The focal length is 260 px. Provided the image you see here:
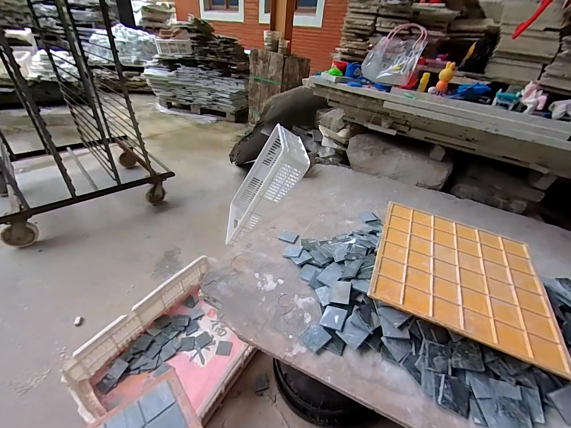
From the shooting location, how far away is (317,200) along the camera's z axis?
0.990m

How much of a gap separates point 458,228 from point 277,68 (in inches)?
75.52

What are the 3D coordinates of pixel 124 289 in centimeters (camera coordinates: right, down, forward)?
(-73.5, 34.6, 118.4)

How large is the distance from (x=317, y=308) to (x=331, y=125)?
1.130m

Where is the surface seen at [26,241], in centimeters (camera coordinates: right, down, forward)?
(-127.7, 13.6, 128.1)

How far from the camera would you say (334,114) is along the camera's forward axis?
1405 millimetres

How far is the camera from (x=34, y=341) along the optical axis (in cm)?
95.9

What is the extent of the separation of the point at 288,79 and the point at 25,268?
2.061 metres

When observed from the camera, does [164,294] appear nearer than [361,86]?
No

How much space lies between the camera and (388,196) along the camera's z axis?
1064 mm

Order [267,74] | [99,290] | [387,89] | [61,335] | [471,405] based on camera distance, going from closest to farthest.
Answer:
[471,405], [387,89], [61,335], [99,290], [267,74]

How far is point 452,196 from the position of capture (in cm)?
108.4

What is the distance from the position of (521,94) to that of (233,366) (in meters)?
1.190

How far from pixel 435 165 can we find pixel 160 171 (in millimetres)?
1560

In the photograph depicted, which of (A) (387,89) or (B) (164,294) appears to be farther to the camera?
(B) (164,294)

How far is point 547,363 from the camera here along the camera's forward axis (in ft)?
1.386

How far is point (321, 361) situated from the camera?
1.646ft

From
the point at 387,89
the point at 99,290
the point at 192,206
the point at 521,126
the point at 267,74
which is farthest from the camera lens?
the point at 267,74

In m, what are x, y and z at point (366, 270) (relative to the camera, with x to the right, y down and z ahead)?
(0.184, 0.128, 0.588)

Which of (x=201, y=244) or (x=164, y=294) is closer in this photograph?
(x=164, y=294)

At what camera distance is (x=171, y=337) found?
0.999 m

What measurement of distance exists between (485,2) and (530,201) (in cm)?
79.4

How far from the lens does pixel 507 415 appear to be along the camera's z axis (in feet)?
1.434
